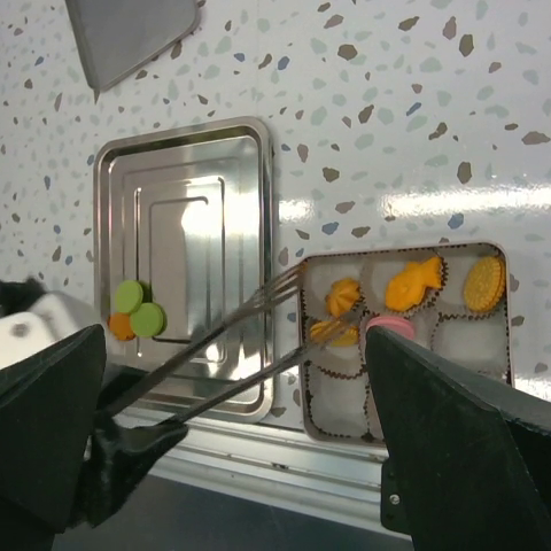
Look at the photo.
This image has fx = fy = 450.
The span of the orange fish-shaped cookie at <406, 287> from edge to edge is 3 cm.
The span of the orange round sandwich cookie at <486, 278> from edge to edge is 3 cm.
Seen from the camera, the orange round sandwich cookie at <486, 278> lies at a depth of 38 cm.
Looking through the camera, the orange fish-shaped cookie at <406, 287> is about 41 cm away.
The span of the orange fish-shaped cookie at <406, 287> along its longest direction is 6 cm.
